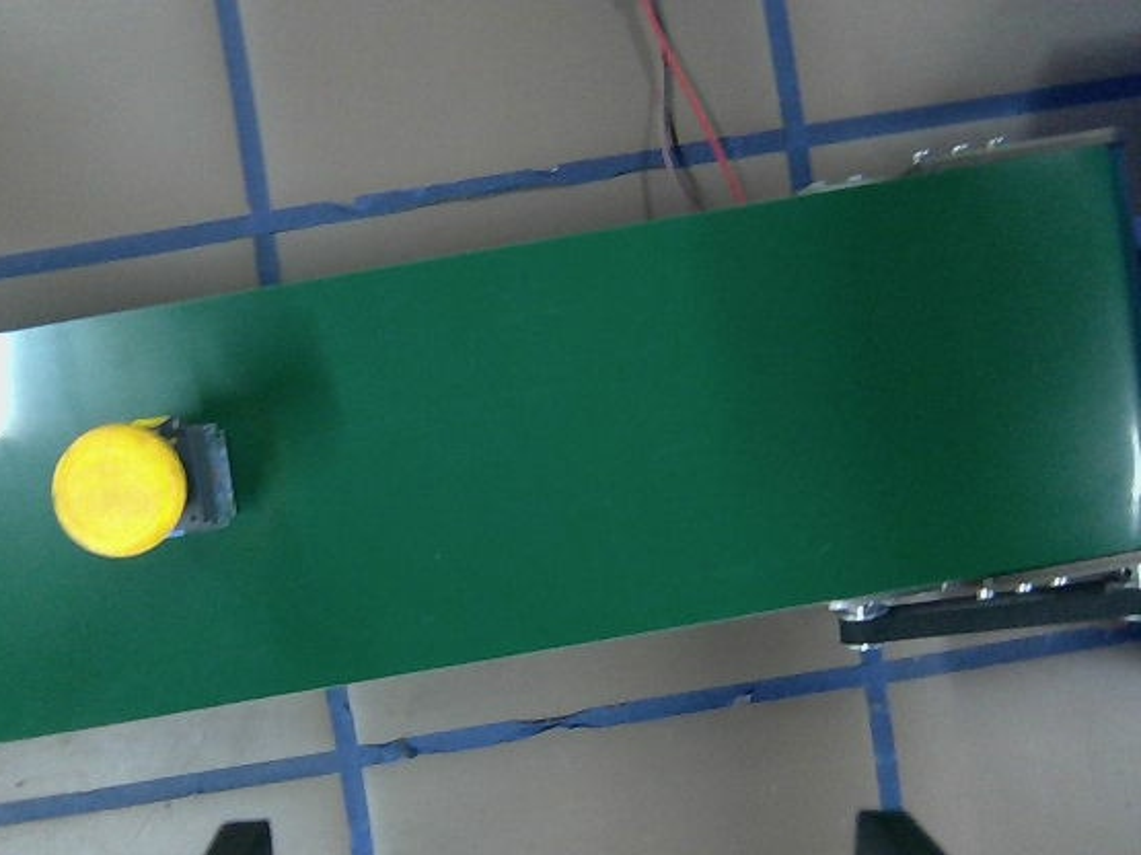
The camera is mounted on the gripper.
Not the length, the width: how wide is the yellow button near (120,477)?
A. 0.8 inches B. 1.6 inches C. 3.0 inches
B.
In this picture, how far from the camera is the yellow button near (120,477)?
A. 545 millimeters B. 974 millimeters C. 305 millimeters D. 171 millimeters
C.
